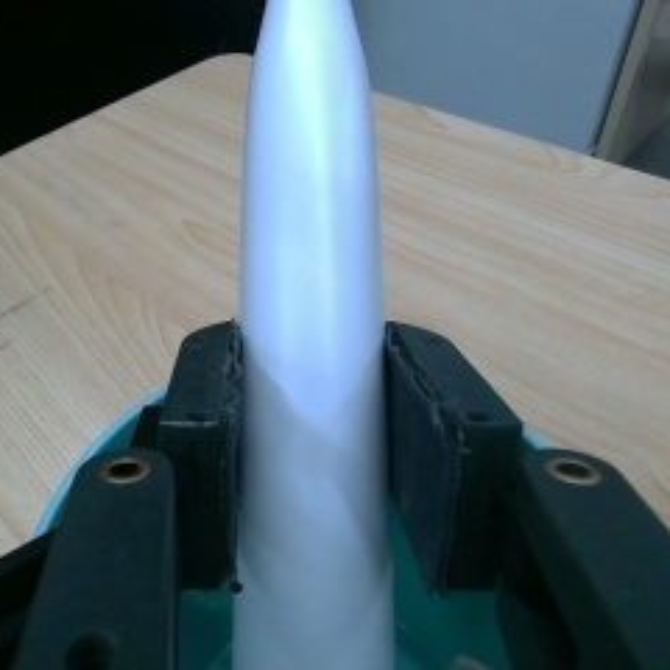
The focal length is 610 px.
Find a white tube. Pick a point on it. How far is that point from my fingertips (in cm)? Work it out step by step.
Where the fingertips would meet: at (306, 381), depth ≈ 11.2 cm
White tube: at (314, 562), depth ≈ 9.0 cm
Forward = object depth − fingertip depth = 9.0 − 11.2 = -2.2 cm
Right of the fingertips ≈ -0.1 cm
Down from the fingertips ≈ 2.5 cm
Total distance = √(forward² + right² + down²) = √((-2.2)² + (-0.1)² + 2.5²) = 3.3 cm
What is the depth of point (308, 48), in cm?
10.4
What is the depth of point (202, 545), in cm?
7.9
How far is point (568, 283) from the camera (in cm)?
26.4
